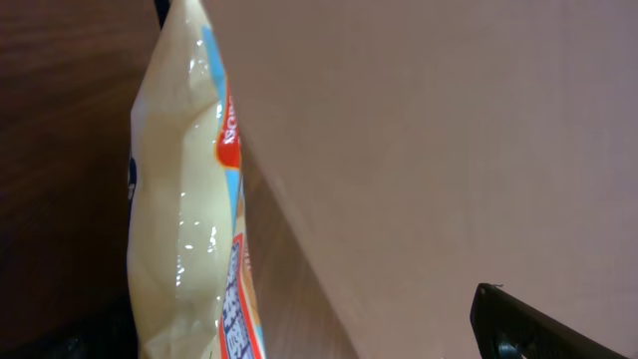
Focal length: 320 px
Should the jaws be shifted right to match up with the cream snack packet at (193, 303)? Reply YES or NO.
NO.
